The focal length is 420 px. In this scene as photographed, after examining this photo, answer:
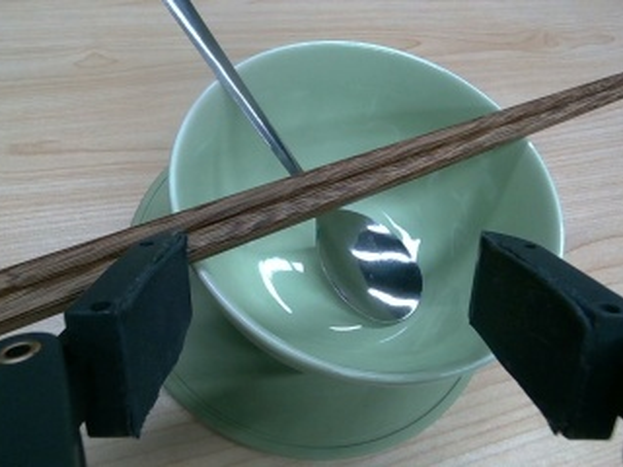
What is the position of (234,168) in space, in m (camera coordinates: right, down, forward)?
(-0.030, -0.025, 0.163)

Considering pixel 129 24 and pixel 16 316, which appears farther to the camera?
pixel 129 24

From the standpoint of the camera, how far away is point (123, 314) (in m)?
0.06

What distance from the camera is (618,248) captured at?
0.744 feet

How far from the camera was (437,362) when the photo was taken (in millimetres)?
107

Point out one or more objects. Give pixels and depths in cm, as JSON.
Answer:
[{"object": "matching plate", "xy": [316, 431], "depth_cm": 15.2}, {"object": "steel spoon", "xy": [368, 265], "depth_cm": 15.4}, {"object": "bowl", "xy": [503, 164], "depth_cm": 15.4}]

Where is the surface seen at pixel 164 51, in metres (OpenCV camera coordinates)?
(-0.084, -0.104, 0.237)

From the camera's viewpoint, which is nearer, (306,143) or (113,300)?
(113,300)

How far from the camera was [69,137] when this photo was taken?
0.20 metres

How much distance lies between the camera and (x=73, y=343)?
6.3 cm

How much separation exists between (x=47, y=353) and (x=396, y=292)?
0.396 feet

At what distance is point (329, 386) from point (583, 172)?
19.8 centimetres

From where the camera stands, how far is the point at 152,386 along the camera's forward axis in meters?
0.07

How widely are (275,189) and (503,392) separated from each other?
0.14m

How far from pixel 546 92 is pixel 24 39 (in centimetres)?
31.5

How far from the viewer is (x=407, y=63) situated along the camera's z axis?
6.34 inches

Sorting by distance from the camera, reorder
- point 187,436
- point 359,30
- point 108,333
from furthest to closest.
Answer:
point 359,30
point 187,436
point 108,333

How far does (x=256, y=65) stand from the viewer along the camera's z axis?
145 mm
